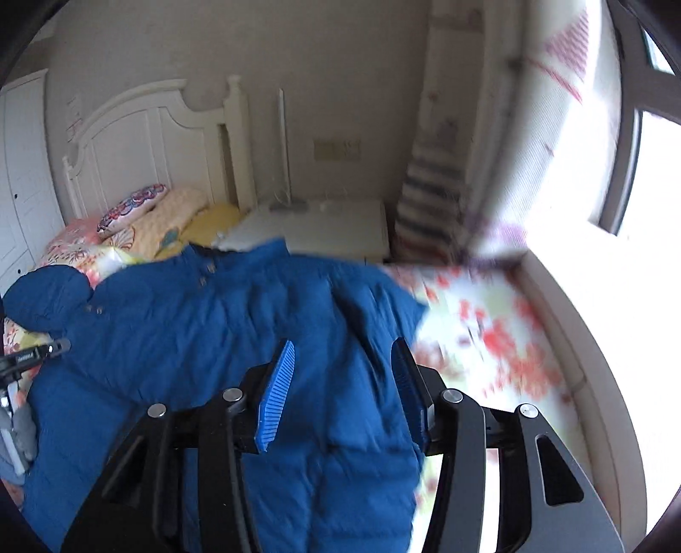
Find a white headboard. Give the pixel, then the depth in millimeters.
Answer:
[145,141], 817 millimeters

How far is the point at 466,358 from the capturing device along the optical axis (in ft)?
0.802

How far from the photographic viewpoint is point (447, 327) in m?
0.281

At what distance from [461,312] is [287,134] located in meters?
0.876

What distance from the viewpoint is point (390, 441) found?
0.160m

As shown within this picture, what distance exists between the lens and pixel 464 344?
0.259 m

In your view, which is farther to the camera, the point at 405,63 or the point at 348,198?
the point at 348,198

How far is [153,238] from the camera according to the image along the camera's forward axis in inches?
28.22

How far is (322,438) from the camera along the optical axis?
16.2 cm

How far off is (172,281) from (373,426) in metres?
0.336

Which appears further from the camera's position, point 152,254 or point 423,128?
point 152,254

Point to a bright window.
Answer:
(647, 192)

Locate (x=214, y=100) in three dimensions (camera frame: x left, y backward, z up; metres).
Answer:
(0.504, -0.760, 0.710)

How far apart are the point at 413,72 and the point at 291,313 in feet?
2.991

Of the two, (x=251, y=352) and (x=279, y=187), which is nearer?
(x=251, y=352)

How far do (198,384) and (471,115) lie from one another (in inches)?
28.13

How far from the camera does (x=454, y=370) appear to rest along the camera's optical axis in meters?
0.235

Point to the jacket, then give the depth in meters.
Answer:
[213, 340], 0.244 meters

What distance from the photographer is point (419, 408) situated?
70 millimetres

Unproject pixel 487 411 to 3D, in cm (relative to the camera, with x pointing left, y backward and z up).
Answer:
(-4.6, -6.7, -4.2)

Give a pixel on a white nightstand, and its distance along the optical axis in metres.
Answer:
(332, 221), 0.833 metres
